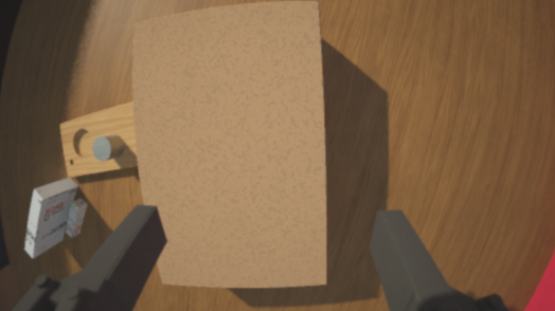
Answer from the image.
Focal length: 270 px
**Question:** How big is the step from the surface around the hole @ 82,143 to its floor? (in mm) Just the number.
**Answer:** 7

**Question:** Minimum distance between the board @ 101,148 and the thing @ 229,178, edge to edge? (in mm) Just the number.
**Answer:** 29

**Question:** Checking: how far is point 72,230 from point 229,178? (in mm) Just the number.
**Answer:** 262

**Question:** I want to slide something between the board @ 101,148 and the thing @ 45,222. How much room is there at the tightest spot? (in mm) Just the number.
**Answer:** 6

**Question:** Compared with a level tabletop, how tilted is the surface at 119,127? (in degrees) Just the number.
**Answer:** 0

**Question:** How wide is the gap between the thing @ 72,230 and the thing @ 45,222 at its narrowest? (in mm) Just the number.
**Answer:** 10

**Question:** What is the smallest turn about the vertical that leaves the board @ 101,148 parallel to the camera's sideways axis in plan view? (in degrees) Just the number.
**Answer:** 7

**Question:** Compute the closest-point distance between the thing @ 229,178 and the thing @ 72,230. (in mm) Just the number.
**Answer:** 141

